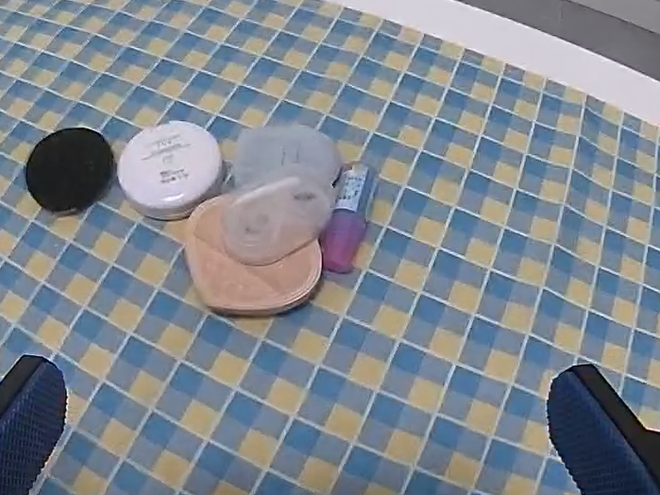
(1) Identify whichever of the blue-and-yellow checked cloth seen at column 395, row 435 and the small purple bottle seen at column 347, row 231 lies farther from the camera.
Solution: The small purple bottle
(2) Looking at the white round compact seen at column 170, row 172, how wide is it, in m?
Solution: Approx. 0.056 meters
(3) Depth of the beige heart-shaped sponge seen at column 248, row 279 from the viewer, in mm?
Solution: Approx. 267 millimeters
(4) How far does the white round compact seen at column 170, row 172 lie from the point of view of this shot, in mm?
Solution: Approx. 298 millimeters
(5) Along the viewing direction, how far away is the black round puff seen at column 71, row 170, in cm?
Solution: Approx. 30.7 centimeters
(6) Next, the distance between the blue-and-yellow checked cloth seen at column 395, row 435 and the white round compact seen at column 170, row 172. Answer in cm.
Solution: Approx. 17.2 centimeters
